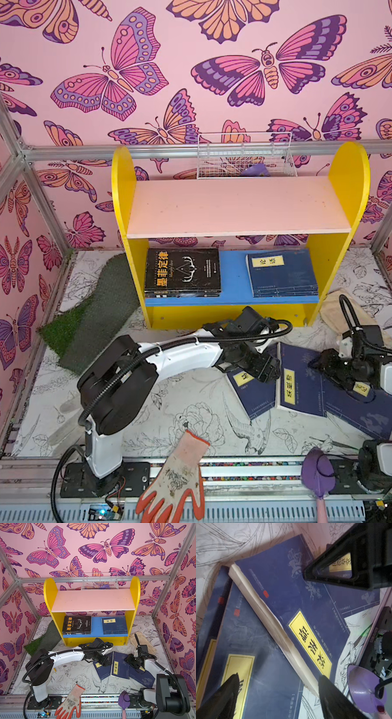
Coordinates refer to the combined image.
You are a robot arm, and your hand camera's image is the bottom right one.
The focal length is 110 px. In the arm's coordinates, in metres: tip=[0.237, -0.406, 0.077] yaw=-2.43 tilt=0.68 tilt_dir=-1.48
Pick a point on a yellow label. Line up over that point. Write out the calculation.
Yellow label: at (310, 641)
Spot straight below the gripper: (262, 666)
Gap right in the picture ≈ 0.065 m
Gap up in the picture ≈ 0.025 m
Picture right, in the arm's axes = (cos(yaw), sin(yaw)) = (cos(-2.43), sin(-2.43)) = (-0.757, -0.653)
Picture up, in the arm's axes = (-sin(yaw), cos(yaw)) = (0.653, -0.757)
Move = gap right * picture right + gap up * picture up = 0.065 * (-0.757, -0.653) + 0.025 * (0.653, -0.757) = (-0.033, -0.061) m
New position = tip + move = (0.237, -0.406) + (-0.033, -0.061) = (0.204, -0.467) m
Length of the move = sqrt((-0.033)^2 + (-0.061)^2) = 0.069 m
Already lined up (within 0.02 m)? 0.069 >= 0.02, so no
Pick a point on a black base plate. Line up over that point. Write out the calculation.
Black base plate: at (387, 619)
Spot straight below the gripper: (262, 666)
Gap right in the picture ≈ 0.346 m
Gap up in the picture ≈ 0.062 m
Picture right, in the arm's axes = (cos(yaw), sin(yaw)) = (cos(-2.43), sin(-2.43)) = (-0.757, -0.653)
Picture up, in the arm's axes = (-sin(yaw), cos(yaw)) = (0.653, -0.757)
Move = gap right * picture right + gap up * picture up = 0.346 * (-0.757, -0.653) + 0.062 * (0.653, -0.757) = (-0.221, -0.273) m
New position = tip + move = (0.237, -0.406) + (-0.221, -0.273) = (0.016, -0.679) m
Length of the move = sqrt((-0.221)^2 + (-0.273)^2) = 0.351 m
Already lined up (within 0.02 m)? 0.351 >= 0.02, so no
